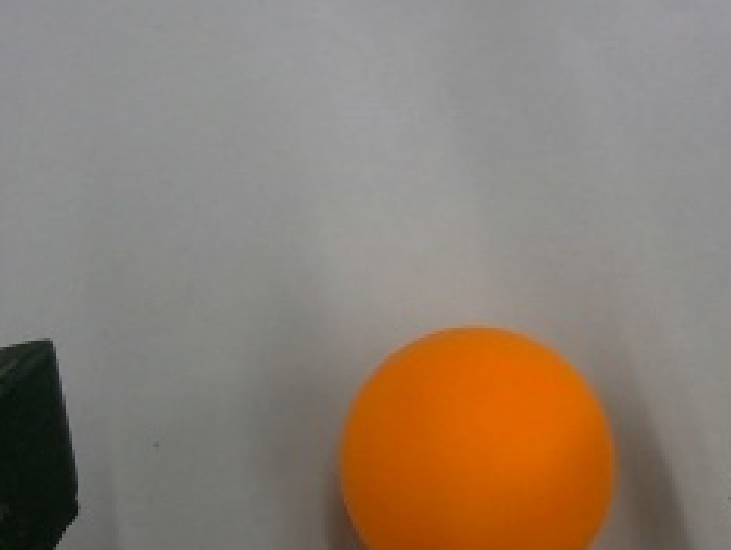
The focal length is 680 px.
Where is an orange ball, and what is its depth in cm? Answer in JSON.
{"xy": [479, 442], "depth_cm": 8.9}
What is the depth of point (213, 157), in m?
0.144
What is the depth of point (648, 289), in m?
0.127
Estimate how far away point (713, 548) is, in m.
0.114
